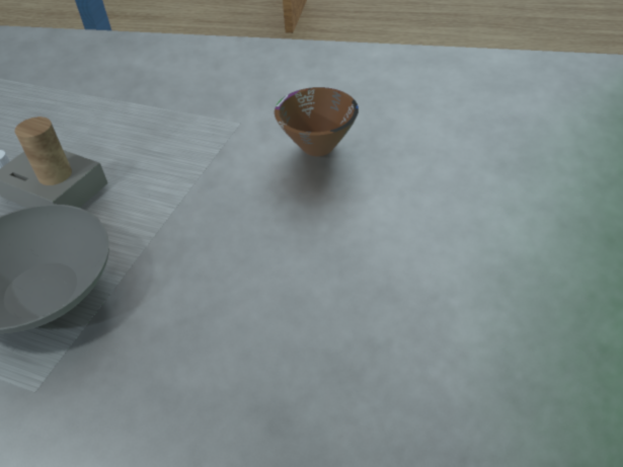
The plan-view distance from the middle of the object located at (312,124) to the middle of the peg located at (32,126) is 250mm.
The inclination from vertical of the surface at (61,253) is 56 deg.
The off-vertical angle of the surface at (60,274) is 90 deg.
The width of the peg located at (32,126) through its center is 30mm.
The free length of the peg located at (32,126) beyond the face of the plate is 54mm.
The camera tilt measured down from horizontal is 46 deg.
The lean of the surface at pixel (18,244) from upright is 50 deg.
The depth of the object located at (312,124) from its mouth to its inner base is 39mm.
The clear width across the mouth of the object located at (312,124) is 73mm.
